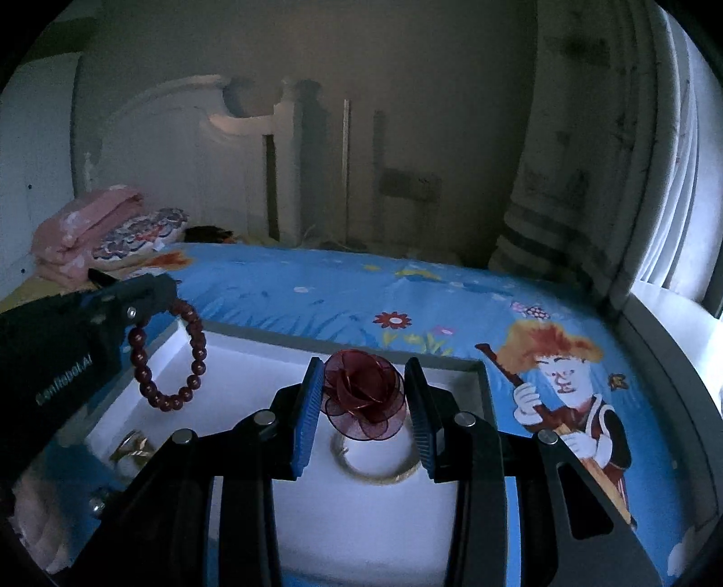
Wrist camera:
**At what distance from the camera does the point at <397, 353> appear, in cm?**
around 22.1 centimetres

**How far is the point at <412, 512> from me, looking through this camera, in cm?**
around 13.6 centimetres

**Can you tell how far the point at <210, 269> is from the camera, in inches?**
around 15.4 inches

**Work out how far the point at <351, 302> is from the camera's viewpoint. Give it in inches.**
around 13.4 inches

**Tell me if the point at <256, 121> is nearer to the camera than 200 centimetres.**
yep

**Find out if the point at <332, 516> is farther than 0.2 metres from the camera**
nope

